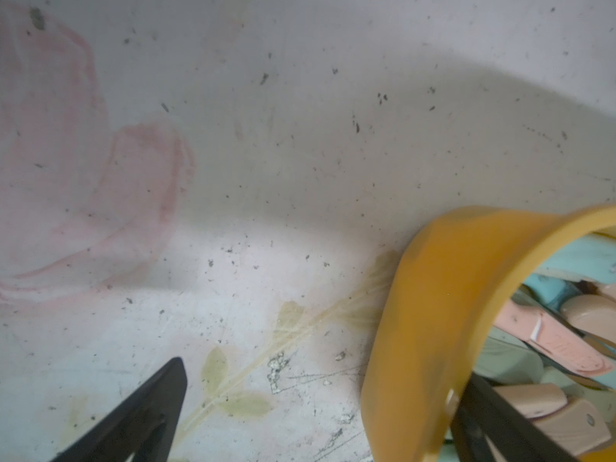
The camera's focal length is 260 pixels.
Pick the nearer of the point at [322, 378] and the point at [358, 164].
Answer: point at [358, 164]
Can you measure the point at [409, 188] to the point at [47, 37] (mm)? Leave out the unit.
Answer: 156
i need the depth for the point at [409, 188]
Give it in mm. Leave out the unit.
Answer: 131
What is the direct line distance between the point at [322, 378] and the point at [456, 195] (mm)? Leave out the unit.
Answer: 121
From this vantage point, how far off is the point at [247, 285] (mm)? Leave out the unit.
Answer: 128
depth of the point at [47, 37]
Give it in mm. Leave out the unit.
Answer: 93
